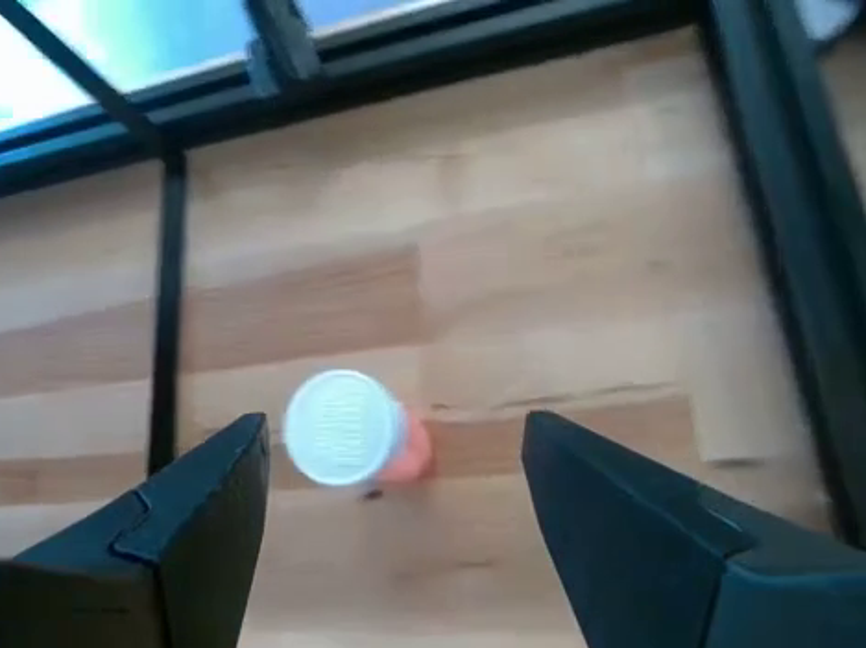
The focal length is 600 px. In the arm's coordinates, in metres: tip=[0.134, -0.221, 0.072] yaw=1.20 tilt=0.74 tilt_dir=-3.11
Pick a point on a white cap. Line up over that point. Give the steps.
White cap: at (344, 418)
Going straight down, the gripper lands at: (478, 472)
Error right in the picture ≈ -0.020 m
Error up in the picture ≈ 0.007 m
Picture right, in the arm's axes = (cos(yaw), sin(yaw)) = (cos(1.20), sin(1.20)) = (0.362, 0.932)
Picture up, in the arm's axes = (-sin(yaw), cos(yaw)) = (-0.932, 0.362)
Move = error right × picture right + error up × picture up = -0.020 × (0.362, 0.932) + 0.007 × (-0.932, 0.362) = (-0.014, -0.016) m
Target = tip + move = (0.134, -0.221) + (-0.014, -0.016) = (0.120, -0.237) m
Length of the move = √((-0.014)² + (-0.016)²) = 0.021 m
Lined up before the move (within 0.02 m)? 0.021 ≥ 0.02, so no
